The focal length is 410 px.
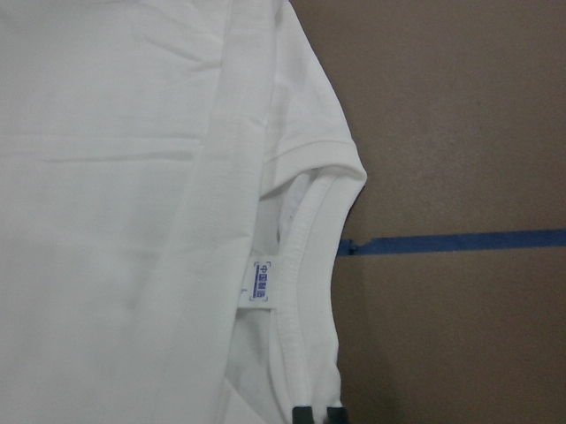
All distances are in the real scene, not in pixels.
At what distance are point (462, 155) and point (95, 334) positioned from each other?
23.4cm

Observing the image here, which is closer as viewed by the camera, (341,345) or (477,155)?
(341,345)

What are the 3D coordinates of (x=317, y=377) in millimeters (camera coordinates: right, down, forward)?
(15, 73, 177)

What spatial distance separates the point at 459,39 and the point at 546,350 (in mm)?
220

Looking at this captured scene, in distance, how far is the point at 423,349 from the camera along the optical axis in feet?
0.649

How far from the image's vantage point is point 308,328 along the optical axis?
0.639ft

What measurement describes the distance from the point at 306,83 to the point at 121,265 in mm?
168

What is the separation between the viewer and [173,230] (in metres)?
0.242

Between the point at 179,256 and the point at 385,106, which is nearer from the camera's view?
the point at 179,256

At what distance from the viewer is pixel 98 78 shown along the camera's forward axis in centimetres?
32.2

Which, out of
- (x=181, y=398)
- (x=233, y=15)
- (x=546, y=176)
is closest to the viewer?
(x=181, y=398)

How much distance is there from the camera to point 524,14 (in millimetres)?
303

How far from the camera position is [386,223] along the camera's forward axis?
233mm

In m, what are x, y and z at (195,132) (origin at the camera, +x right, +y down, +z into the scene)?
(-0.060, -0.053, 0.278)

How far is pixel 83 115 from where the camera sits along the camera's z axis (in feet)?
0.996

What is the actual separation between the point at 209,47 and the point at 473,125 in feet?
0.664

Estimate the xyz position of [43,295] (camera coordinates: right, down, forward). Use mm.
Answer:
(-138, 49, 235)

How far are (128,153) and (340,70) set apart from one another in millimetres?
161

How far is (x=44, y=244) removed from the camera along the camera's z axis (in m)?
0.251

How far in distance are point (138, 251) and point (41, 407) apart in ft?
0.298

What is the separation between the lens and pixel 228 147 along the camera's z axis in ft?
0.865

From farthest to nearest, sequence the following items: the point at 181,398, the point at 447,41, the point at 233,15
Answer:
the point at 233,15
the point at 447,41
the point at 181,398
